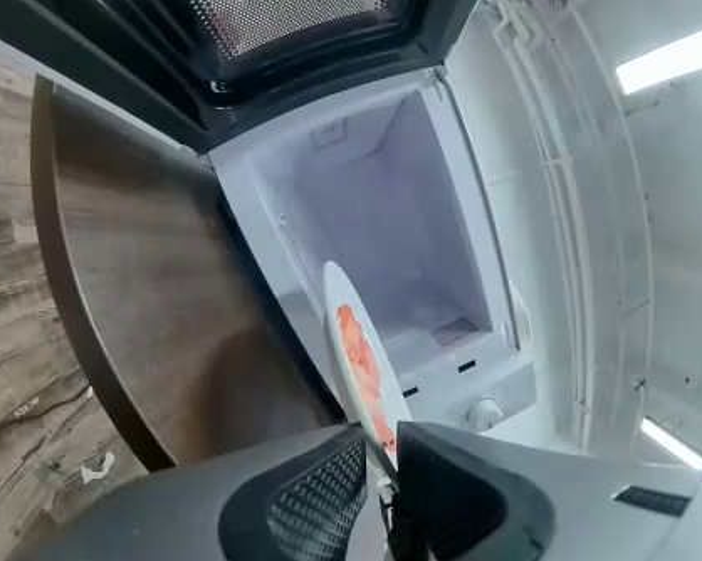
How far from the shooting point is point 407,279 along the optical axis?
1.650 feet

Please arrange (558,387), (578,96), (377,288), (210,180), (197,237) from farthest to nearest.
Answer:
(558,387) → (578,96) → (377,288) → (210,180) → (197,237)

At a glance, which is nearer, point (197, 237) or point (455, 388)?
point (197, 237)

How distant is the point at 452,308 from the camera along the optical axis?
35.1cm

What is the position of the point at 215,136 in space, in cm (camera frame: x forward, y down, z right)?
(18.2, -11.5, -11.1)

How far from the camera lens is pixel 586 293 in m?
1.78

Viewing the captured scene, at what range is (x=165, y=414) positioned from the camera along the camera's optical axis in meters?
0.10

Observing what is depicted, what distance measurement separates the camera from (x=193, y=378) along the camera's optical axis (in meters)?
0.13

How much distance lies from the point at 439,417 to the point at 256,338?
21.5cm

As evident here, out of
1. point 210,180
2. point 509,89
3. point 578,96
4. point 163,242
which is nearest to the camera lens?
point 163,242

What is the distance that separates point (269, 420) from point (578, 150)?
2.96 metres

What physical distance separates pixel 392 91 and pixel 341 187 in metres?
0.27

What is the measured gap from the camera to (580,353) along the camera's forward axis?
6.603 feet

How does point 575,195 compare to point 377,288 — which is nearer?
point 377,288

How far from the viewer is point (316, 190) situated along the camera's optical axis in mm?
469

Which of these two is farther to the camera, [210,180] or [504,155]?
[504,155]

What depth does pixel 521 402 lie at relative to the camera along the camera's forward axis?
0.836ft

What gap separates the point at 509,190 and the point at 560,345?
1966mm

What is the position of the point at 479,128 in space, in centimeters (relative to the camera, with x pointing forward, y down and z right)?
(200.1, -145.6, 116.1)

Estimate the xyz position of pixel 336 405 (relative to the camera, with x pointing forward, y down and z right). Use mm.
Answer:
(300, 157, -21)

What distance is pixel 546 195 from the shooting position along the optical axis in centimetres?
207.2

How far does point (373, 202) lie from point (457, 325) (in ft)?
0.92

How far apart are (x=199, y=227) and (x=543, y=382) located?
11.966ft
